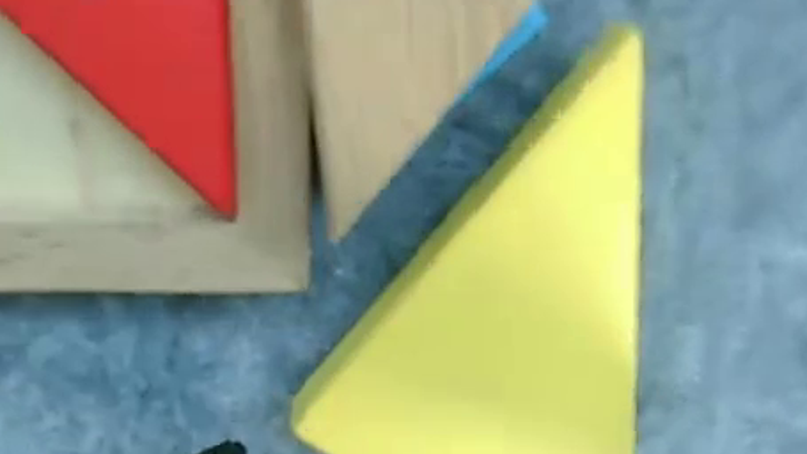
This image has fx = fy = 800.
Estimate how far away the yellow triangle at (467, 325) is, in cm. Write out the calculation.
True size ≈ 3.7 cm
Edge pixels: (359, 323), (636, 330)
Size in the image = √((636 − 359)² + (330 − 323)²) = 277 px
Depth = focal length × true size ÷ size in the image = 800 × 3.7 ÷ 277 = 10.7 cm
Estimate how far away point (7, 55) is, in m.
0.101
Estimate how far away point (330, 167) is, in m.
0.100
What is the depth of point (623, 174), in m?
0.099
